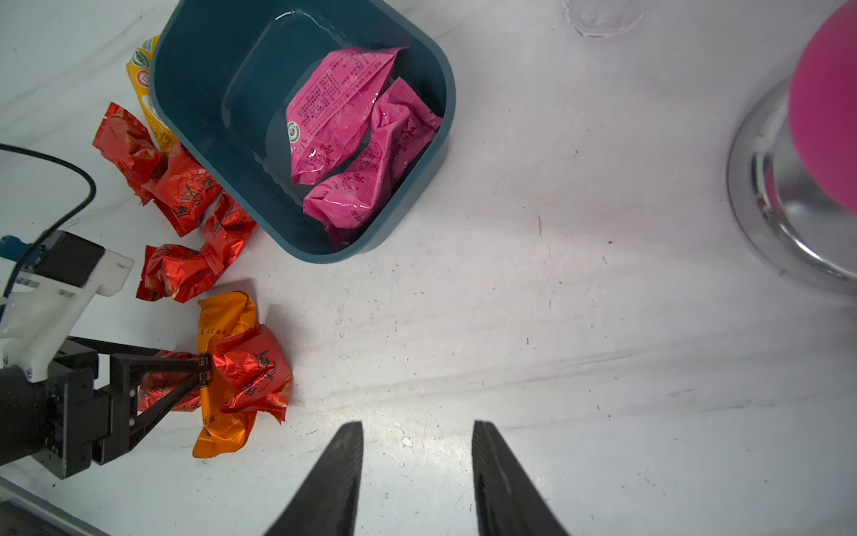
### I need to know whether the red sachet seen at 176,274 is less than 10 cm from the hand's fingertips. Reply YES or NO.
NO

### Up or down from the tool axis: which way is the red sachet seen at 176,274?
down

